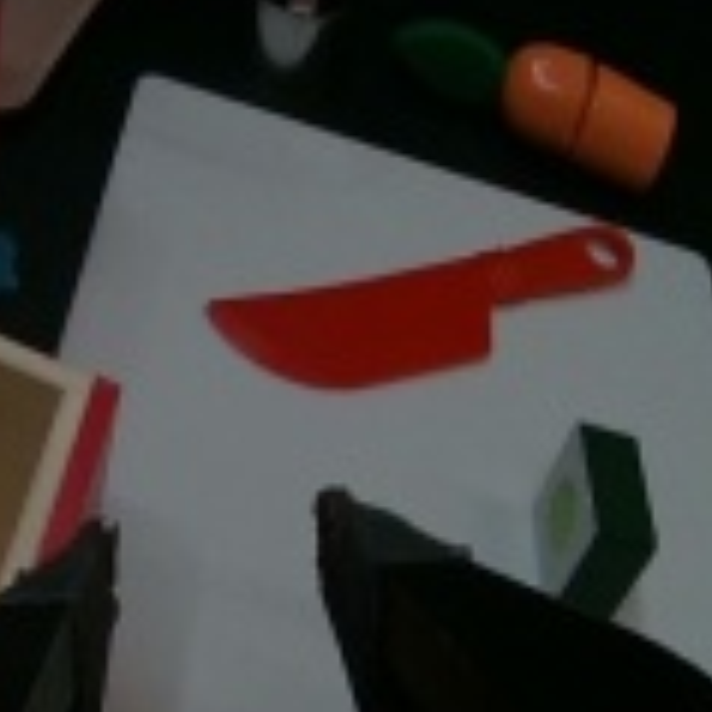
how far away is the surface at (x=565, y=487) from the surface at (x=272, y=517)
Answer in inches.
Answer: approx. 3.7 inches
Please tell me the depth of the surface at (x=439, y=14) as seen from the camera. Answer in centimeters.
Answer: approx. 51.2 centimeters
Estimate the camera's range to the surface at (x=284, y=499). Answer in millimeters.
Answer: approx. 312 millimeters
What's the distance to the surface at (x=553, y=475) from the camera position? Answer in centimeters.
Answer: approx. 31.9 centimeters
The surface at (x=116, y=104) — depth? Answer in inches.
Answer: approx. 15.8 inches
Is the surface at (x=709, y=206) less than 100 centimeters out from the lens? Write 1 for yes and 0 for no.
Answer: 1
